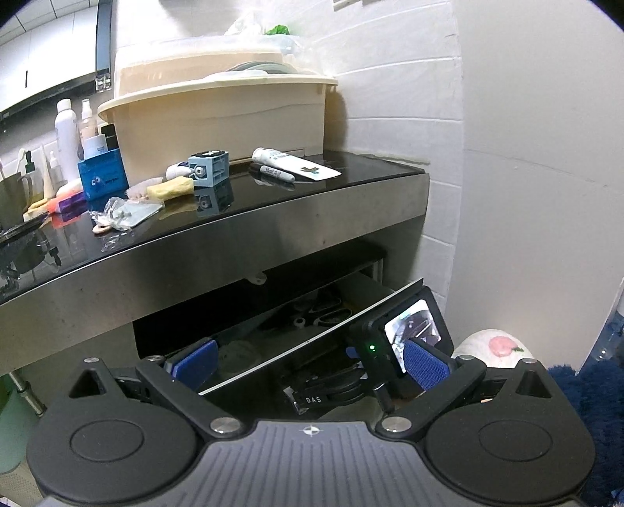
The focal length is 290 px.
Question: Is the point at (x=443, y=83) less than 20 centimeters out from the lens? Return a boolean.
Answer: False

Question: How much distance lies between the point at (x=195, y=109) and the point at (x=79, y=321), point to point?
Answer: 33.7 centimeters.

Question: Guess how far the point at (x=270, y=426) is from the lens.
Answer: 6.0 centimeters.

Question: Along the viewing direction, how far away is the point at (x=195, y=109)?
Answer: 36.5 centimeters.

